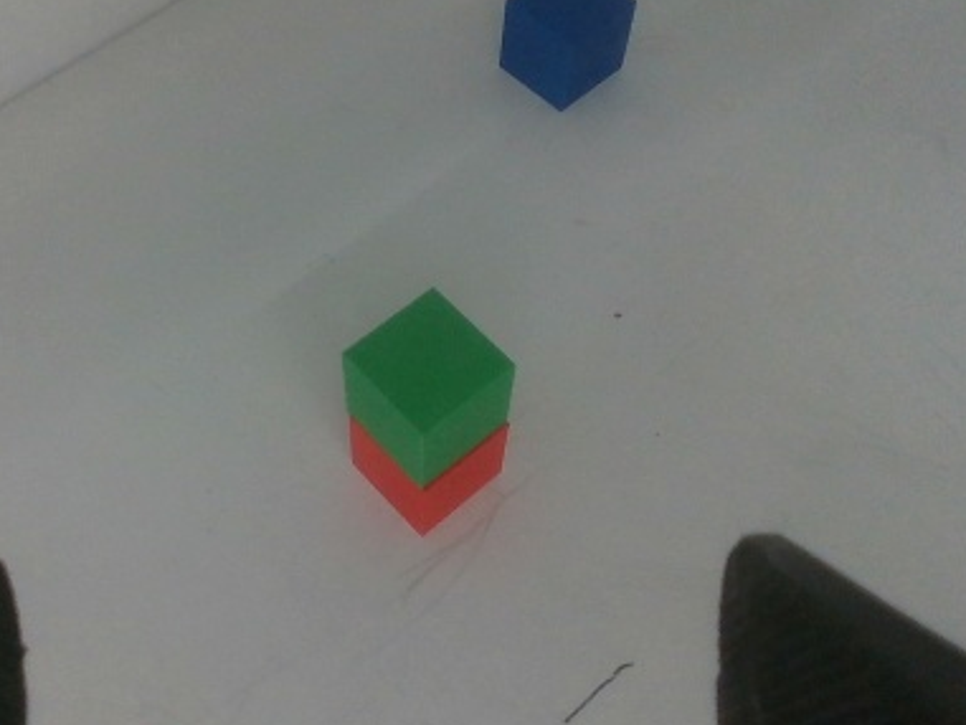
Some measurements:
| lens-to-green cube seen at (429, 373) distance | 0.438m |
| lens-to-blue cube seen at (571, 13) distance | 0.632m |
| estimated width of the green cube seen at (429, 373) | 0.062m |
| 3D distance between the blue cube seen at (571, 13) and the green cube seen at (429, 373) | 0.289m |
